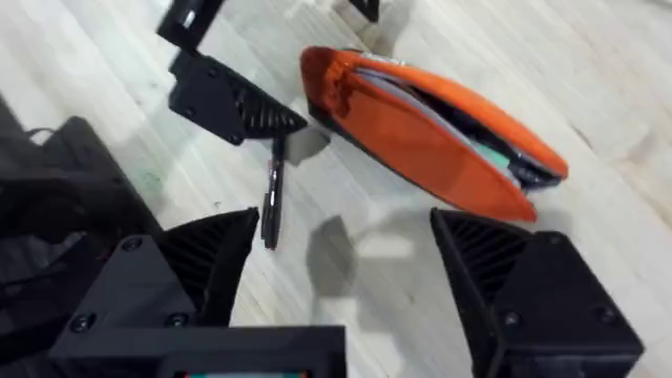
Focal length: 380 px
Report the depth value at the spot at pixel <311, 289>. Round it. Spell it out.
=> thirty-eight centimetres
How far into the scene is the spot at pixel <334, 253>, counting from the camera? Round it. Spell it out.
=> thirty-eight centimetres
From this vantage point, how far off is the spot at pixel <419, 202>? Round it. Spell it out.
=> thirty-seven centimetres
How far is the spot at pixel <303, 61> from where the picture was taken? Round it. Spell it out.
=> thirty-two centimetres
